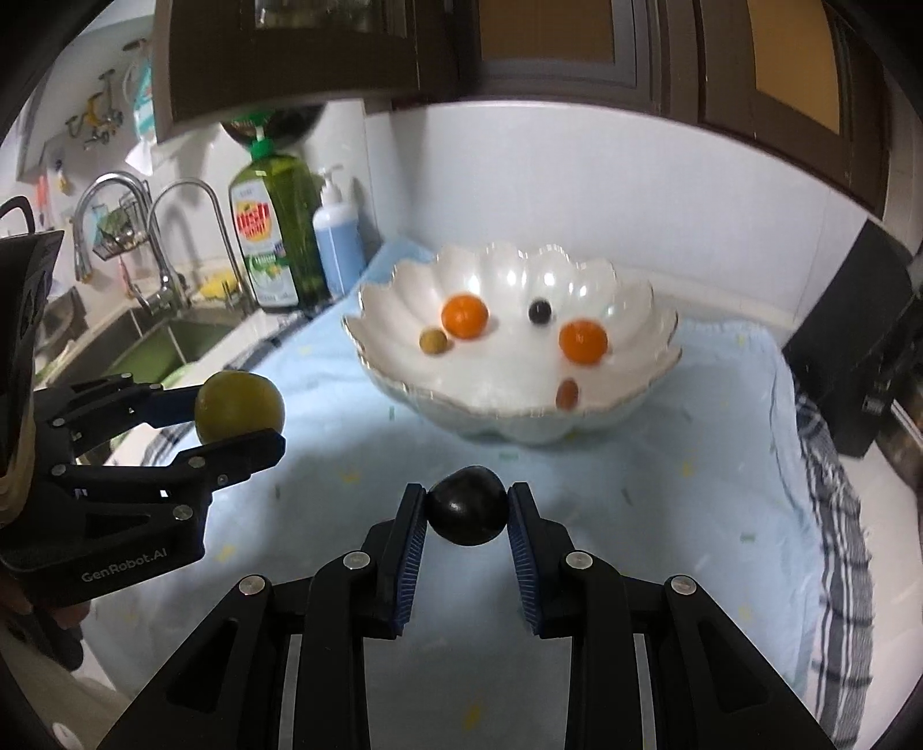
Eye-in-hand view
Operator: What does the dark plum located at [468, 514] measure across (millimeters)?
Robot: I'd put it at 28 millimeters.
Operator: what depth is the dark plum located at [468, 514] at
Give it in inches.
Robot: The depth is 4.3 inches.
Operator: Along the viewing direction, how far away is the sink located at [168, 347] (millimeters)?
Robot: About 569 millimeters from the camera.
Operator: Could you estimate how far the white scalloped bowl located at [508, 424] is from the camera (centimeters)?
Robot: 20.2 centimeters.
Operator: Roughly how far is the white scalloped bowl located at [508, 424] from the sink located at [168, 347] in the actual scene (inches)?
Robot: I'd say 30.7 inches.
